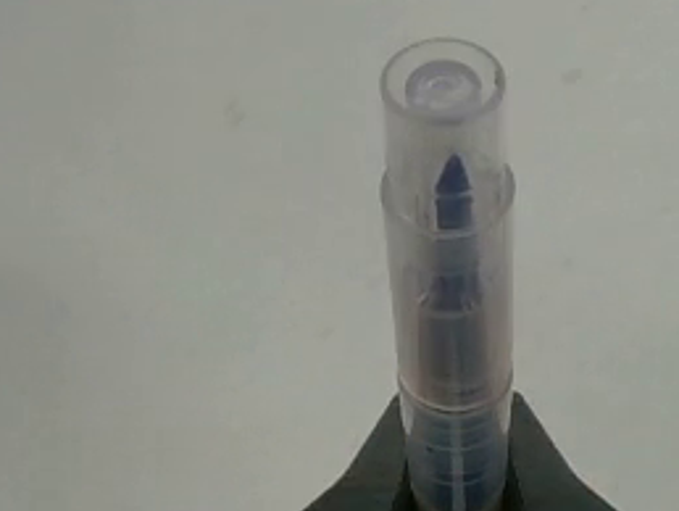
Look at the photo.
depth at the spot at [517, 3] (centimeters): 54
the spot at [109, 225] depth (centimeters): 56
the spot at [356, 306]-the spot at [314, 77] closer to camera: spot at [356, 306]
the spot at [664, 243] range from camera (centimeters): 44
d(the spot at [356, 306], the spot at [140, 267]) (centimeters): 12
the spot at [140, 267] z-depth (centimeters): 53
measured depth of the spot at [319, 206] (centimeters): 51
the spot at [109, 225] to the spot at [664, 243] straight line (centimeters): 28
